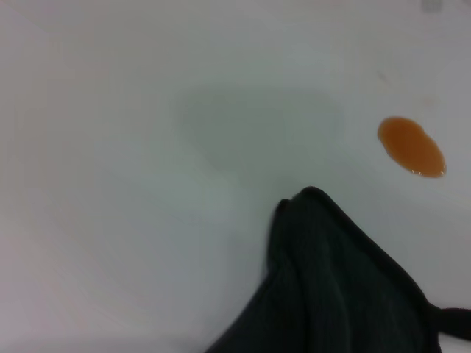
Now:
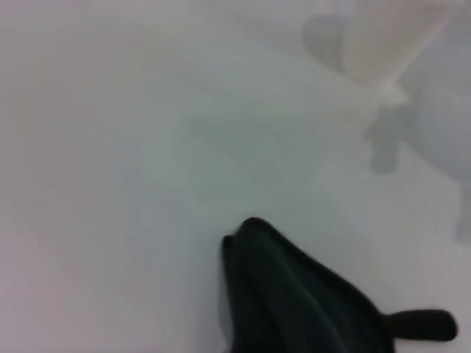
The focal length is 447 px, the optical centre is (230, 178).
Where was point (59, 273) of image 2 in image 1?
[163, 94]
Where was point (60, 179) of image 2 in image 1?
[148, 30]
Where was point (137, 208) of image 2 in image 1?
[213, 48]
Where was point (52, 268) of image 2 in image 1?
[157, 91]
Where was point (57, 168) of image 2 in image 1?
[144, 22]
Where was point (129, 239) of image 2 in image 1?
[212, 70]
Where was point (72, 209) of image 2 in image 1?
[162, 50]
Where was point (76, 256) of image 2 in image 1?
[173, 82]
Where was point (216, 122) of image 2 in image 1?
out of view
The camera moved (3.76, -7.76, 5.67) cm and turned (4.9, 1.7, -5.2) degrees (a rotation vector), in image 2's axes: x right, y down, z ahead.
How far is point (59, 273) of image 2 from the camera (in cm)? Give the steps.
Match in image 1: (163, 94)
Lens distortion: small
Corrected for the turn = (163, 94) rotated by (-4.9, -1.7, 5.2) degrees = (156, 126)
Parallax in y = 126 − 273 = -147 px
Pixels from centre = 126 − 178 = -52 px
Depth = (focal length × move down − pixels from centre × move ahead) / parallax = (447 × (-7.76) − (-52) × 5.67) / (-147) = (-3468.72 − (-294.84)) / (-147) = -3173.88 / (-147) = 21.6 cm
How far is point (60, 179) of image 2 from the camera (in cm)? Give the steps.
Match in image 1: (148, 30)
Lens distortion: small
Corrected for the turn = (148, 30) rotated by (-4.9, -1.7, 5.2) degrees = (148, 63)
Parallax in y = 63 − 179 = -116 px
Pixels from centre = 63 − 178 = -115 px
Depth = (focal length × move down − pixels from centre × move ahead) / parallax = (447 × (-7.76) − (-115) × 5.67) / (-116) = (-3468.72 − (-652.05)) / (-116) = -2816.67 / (-116) = 24.3 cm
